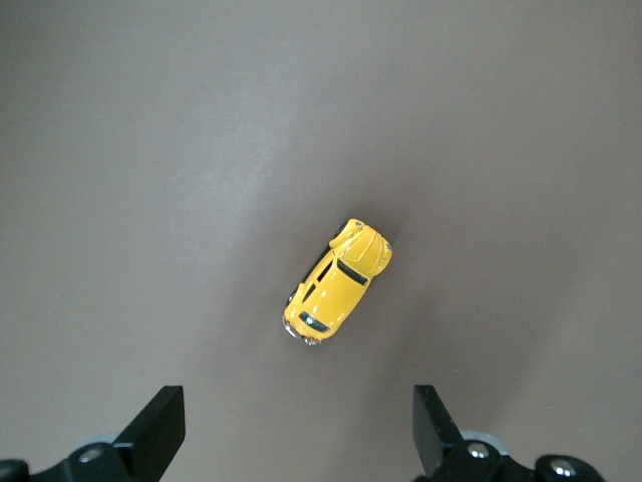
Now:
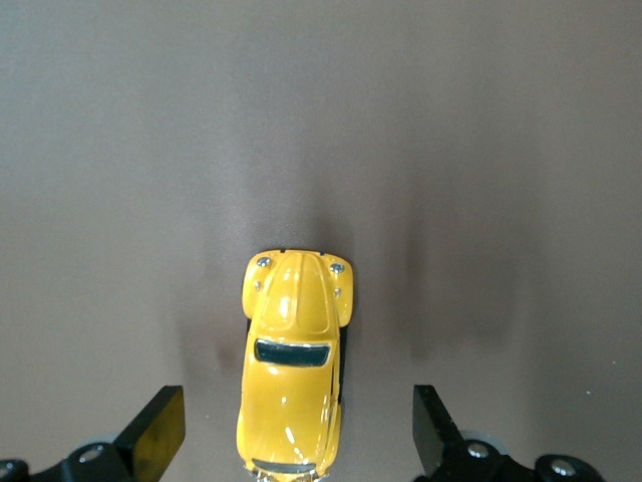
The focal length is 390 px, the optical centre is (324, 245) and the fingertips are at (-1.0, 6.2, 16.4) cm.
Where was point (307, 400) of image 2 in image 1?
[347, 298]
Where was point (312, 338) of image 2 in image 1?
[362, 272]
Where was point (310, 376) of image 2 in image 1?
[354, 287]
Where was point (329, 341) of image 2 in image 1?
[368, 277]
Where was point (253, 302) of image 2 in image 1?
[343, 240]
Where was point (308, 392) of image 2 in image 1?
[350, 294]
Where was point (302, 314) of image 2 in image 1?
[364, 259]
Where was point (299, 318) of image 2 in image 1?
[361, 260]
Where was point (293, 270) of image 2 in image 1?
[370, 237]
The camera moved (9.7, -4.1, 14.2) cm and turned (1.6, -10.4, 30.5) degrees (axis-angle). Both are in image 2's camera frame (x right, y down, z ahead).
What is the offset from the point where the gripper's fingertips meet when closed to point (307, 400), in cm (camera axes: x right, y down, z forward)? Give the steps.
In image 1: (347, 298)
Lens distortion: small
Without the rotation = (347, 298) rotated by (-1.6, 10.4, -30.5) degrees = (444, 272)
Shift in x = 444 − 307 = 137 px
Pixels from centre = 444 − 324 = 120 px
Depth = (focal length × move right − pixels from centre × move ahead) ÷ shift = (390 × 9.7 − 120 × 14.2) ÷ 137 = (3783 − 1704) ÷ 137 = 2079 ÷ 137 = 15.2 cm
Right of the camera = (x − centre x) × depth ÷ focal length = (307 − 324) × 15.2 ÷ 390 = -0.7 cm
Down from the camera = (y − centre y) × depth ÷ focal length = (400 − 245) × 15.2 ÷ 390 = 6.0 cm
Offset = (right, down, depth) − fingertips = (-0.7, 6.0, 15.2) − (-1.0, 6.2, 16.4) = (0.3, -0.2, -1.2) cm
Between the fingers? yes
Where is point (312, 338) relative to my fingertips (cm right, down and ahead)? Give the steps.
In image 1: (362, 272)
Lens distortion: small
Without the rotation = (362, 272) rotated by (-1.6, 10.4, -30.5) degrees = (444, 241)
Shift in x = 444 − 312 = 132 px
Pixels from centre = 444 − 324 = 120 px
Depth = (focal length × move right − pixels from centre × move ahead) ÷ shift = (390 × 9.7 − 120 × 14.2) ÷ 132 = (3783 − 1704) ÷ 132 = 2079 ÷ 132 = 15.8 cm
Right of the camera = (x − centre x) × depth ÷ focal length = (312 − 324) × 15.8 ÷ 390 = -0.5 cm
Down from the camera = (y − centre y) × depth ÷ focal length = (338 − 245) × 15.8 ÷ 390 = 3.8 cm
Offset = (right, down, depth) − fingertips = (-0.5, 3.8, 15.8) − (-1.0, 6.2, 16.4) = (0.5, -2.4, -0.6) cm
Between the fingers? no
